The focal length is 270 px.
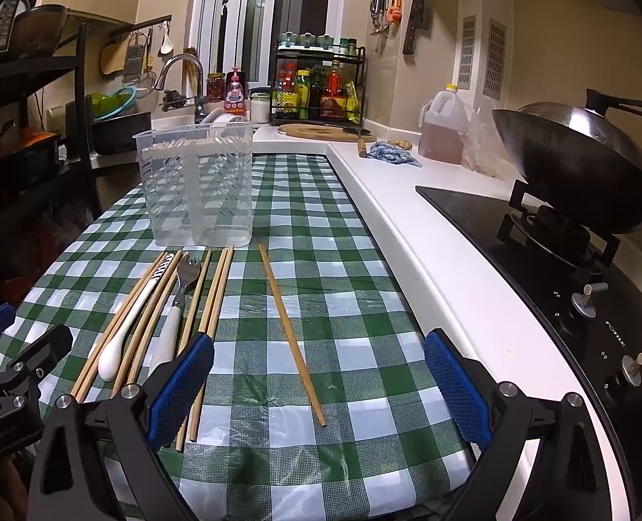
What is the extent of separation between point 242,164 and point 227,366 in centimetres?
21.1

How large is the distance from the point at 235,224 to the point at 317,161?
0.493m

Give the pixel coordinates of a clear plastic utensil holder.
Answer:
(197, 188)

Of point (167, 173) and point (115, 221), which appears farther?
point (115, 221)

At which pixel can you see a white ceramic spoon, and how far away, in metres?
(117, 347), 0.175 metres

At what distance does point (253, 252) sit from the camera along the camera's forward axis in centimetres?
33.0

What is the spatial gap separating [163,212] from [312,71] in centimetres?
107.6

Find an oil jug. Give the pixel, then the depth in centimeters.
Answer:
[443, 126], 66.5 centimeters

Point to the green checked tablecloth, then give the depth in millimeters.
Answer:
(354, 308), 261 millimeters

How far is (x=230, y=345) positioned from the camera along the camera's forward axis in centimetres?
21.1

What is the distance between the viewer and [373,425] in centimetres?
16.3

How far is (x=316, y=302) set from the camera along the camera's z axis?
0.866 feet

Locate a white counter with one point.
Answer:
(408, 219)

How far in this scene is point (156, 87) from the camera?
759mm

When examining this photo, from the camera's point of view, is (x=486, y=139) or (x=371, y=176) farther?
(x=486, y=139)

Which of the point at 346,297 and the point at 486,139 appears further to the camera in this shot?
the point at 486,139

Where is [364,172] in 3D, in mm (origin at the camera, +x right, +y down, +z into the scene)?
(82, -166, 488)

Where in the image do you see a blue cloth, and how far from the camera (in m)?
(390, 153), 0.590 m

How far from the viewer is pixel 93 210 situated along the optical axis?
2.320 ft

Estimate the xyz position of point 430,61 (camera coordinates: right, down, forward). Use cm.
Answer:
(37.5, -67.8, 68.8)

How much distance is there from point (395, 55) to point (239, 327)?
3.116 ft

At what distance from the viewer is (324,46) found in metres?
0.904

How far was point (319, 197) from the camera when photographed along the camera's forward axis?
1.641 ft
